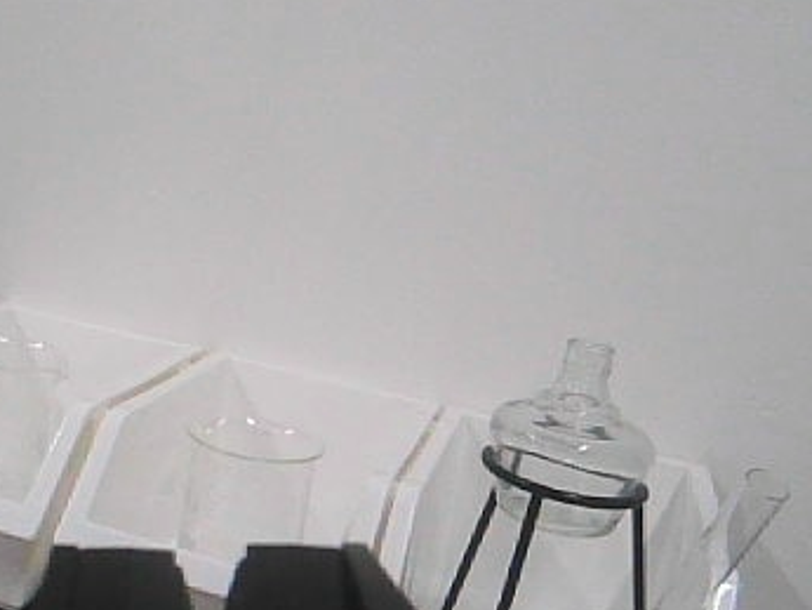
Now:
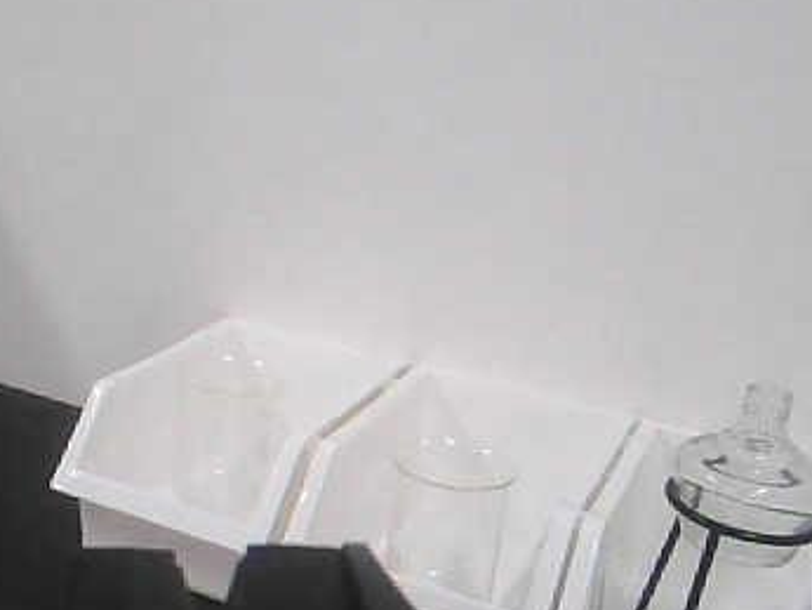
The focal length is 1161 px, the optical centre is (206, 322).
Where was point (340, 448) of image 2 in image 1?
[129, 418]
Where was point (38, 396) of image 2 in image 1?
out of view
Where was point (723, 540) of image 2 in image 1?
[546, 504]
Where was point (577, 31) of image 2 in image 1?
out of view
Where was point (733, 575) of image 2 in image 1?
[549, 552]
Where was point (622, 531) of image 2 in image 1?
[430, 516]
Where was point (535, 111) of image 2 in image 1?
[344, 74]
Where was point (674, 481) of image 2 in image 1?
[491, 448]
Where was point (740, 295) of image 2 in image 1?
[547, 272]
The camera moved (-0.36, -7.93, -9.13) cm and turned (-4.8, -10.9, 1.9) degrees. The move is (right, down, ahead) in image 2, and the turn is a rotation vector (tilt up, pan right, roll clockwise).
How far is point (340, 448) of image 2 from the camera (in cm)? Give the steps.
In image 1: (129, 418)
Lens distortion: small
Without the rotation = (129, 418) rotated by (4.8, 10.9, -1.9) degrees = (352, 319)
Shift in y = 319 − 448 = -129 px
Pixels from centre = 319 − 322 = -3 px
Depth = (focal length × move down − pixels from centre × move ahead) ÷ shift = (1161 × (-7.93) − (-3) × (-9.13)) ÷ (-129) = (-9206.73 − 27.39) ÷ (-129) = -9234.12 ÷ (-129) = 71.6 cm
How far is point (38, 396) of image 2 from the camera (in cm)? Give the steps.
In image 1: out of view, so can't triangulate
Depth ≈ 103.4 cm
